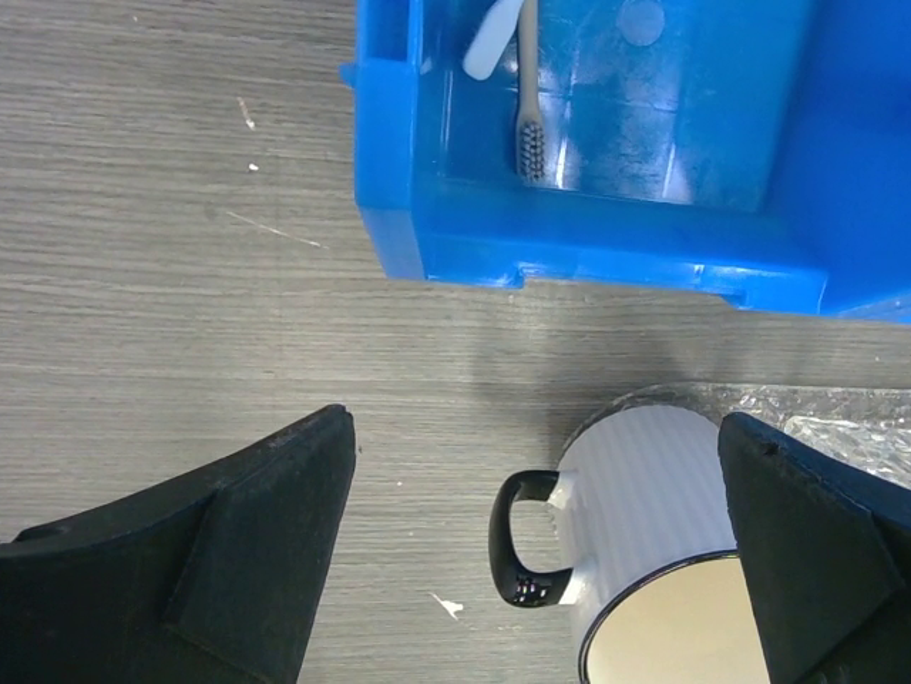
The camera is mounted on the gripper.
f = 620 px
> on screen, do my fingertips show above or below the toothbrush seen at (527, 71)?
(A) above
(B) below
(B) below
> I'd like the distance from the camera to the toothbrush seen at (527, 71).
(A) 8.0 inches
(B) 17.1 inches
(A) 8.0 inches
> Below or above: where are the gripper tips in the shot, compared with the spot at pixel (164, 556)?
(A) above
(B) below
(A) above
